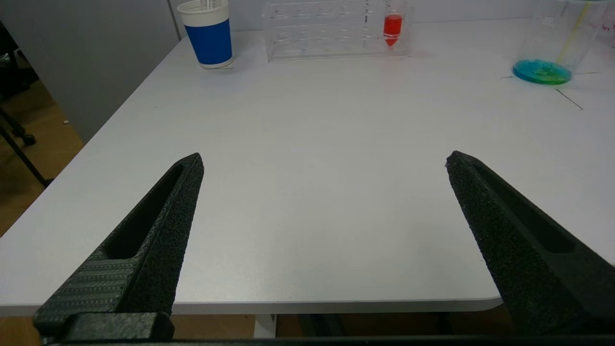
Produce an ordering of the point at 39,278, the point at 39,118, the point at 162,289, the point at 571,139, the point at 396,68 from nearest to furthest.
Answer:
1. the point at 162,289
2. the point at 39,278
3. the point at 571,139
4. the point at 396,68
5. the point at 39,118

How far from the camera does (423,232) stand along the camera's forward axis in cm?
26.2

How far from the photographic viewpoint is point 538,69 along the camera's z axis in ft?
1.44

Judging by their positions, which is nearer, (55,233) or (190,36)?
(55,233)

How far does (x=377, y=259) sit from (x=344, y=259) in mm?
26

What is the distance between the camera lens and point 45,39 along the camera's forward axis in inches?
29.98

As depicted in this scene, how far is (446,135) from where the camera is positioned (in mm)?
360

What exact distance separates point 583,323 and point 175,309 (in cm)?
24.4

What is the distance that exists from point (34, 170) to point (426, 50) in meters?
2.00

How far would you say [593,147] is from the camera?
329 millimetres

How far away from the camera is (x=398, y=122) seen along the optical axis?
38.5 centimetres

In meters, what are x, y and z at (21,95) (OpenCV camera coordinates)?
(-2.156, -0.571, 2.344)

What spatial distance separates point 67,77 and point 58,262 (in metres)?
0.79

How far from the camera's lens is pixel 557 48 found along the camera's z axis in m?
0.42

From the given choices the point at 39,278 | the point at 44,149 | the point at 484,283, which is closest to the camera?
the point at 484,283

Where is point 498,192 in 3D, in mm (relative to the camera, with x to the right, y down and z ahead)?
(62, 7, 98)

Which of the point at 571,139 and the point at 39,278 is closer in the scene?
the point at 39,278

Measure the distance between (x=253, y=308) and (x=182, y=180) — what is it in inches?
6.24

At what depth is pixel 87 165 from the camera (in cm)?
35.9

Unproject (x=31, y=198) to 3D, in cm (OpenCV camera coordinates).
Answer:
(-139.9, 14.1, 157.3)

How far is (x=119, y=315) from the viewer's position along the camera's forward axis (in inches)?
2.37

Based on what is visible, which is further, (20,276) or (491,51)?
(491,51)

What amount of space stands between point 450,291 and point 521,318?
0.16 meters
